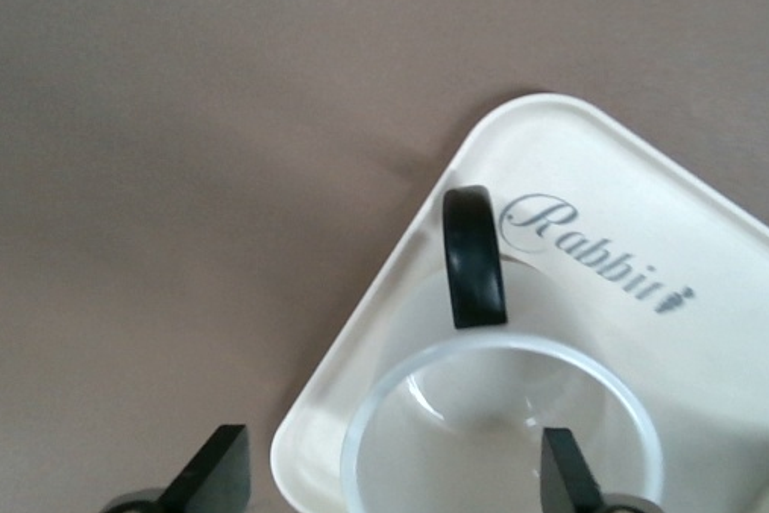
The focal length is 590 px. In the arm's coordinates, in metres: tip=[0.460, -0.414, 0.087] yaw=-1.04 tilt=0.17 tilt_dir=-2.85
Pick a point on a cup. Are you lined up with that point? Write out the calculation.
Cup: at (473, 468)
Spot straight below the gripper: (416, 331)
Error right in the image ≈ 0.024 m
Error up in the image ≈ -0.049 m
Image right, in the arm's axes = (cos(yaw), sin(yaw)) = (cos(-1.04), sin(-1.04)) = (0.506, -0.862)
Image up, in the arm's axes = (-sin(yaw), cos(yaw)) = (0.862, 0.506)
Move = error right * image right + error up * image up = 0.024 * (0.506, -0.862) + (-0.049) * (0.862, 0.506) = (-0.030, -0.045) m
New position = tip + move = (0.460, -0.414) + (-0.030, -0.045) = (0.430, -0.459) m
Distance to move = sqrt((-0.030)^2 + (-0.045)^2) = 0.054 m
Lined up (within 0.02 m)? 0.054 >= 0.02, so no
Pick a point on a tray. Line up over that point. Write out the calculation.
Tray: at (699, 360)
Spot straight below the gripper: (416, 331)
Error right in the image ≈ 0.123 m
Error up in the image ≈ -0.014 m
Image right, in the arm's axes = (cos(yaw), sin(yaw)) = (cos(-1.04), sin(-1.04)) = (0.506, -0.862)
Image up, in the arm's axes = (-sin(yaw), cos(yaw)) = (0.862, 0.506)
Move = error right * image right + error up * image up = 0.123 * (0.506, -0.862) + (-0.014) * (0.862, 0.506) = (0.050, -0.113) m
New position = tip + move = (0.460, -0.414) + (0.050, -0.113) = (0.510, -0.527) m
Distance to move = sqrt(0.050^2 + (-0.113)^2) = 0.124 m
Already lined up (within 0.02 m)? 0.124 >= 0.02, so no
